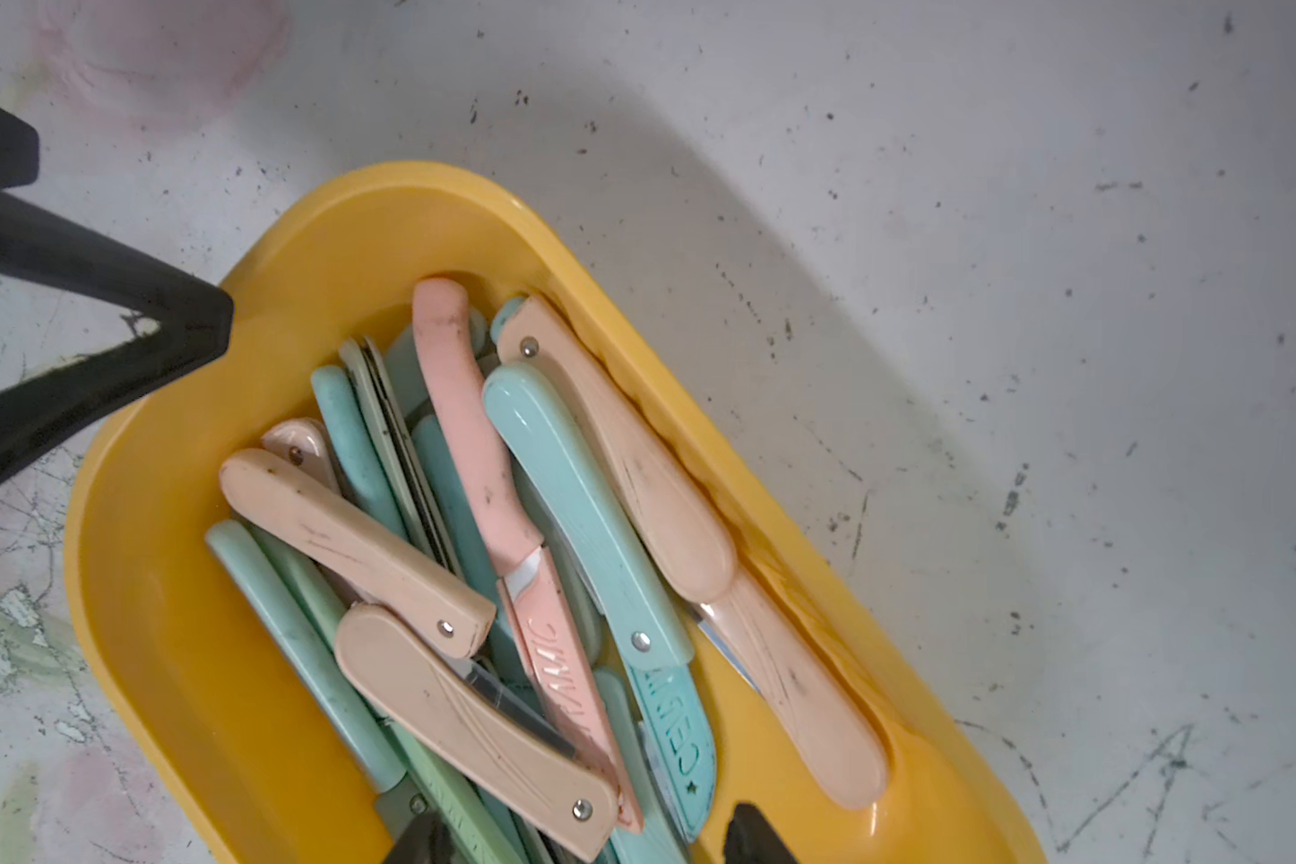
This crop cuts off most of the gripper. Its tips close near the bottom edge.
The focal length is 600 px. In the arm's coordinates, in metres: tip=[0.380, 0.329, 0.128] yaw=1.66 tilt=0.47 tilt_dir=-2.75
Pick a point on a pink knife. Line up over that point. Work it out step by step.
Pink knife: at (552, 653)
Where the gripper would land: (625, 670)
Gap right in the image ≈ -0.022 m
Gap up in the image ≈ 0.006 m
Image right, in the arm's axes = (cos(yaw), sin(yaw)) = (cos(1.66), sin(1.66)) = (-0.089, 0.996)
Image up, in the arm's axes = (-sin(yaw), cos(yaw)) = (-0.996, -0.089)
Move = gap right × image right + gap up × image up = -0.022 × (-0.089, 0.996) + 0.006 × (-0.996, -0.089) = (-0.004, -0.022) m
New position = tip + move = (0.380, 0.329) + (-0.004, -0.022) = (0.376, 0.307) m
Length of the move = √((-0.004)² + (-0.022)²) = 0.022 m
Already lined up (within 0.02 m)? 0.022 ≥ 0.02, so no
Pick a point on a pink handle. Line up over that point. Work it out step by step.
Pink handle: at (438, 298)
Where the gripper would land: (625, 670)
Gap right in the image ≈ -0.056 m
Gap up in the image ≈ 0.106 m
Image right, in the arm's axes = (cos(yaw), sin(yaw)) = (cos(1.66), sin(1.66)) = (-0.089, 0.996)
Image up, in the arm's axes = (-sin(yaw), cos(yaw)) = (-0.996, -0.089)
Move = gap right × image right + gap up × image up = -0.056 × (-0.089, 0.996) + 0.106 × (-0.996, -0.089) = (-0.101, -0.065) m
New position = tip + move = (0.380, 0.329) + (-0.101, -0.065) = (0.279, 0.264) m
Length of the move = √((-0.101)² + (-0.065)²) = 0.120 m
Already lined up (within 0.02 m)? 0.120 ≥ 0.02, so no
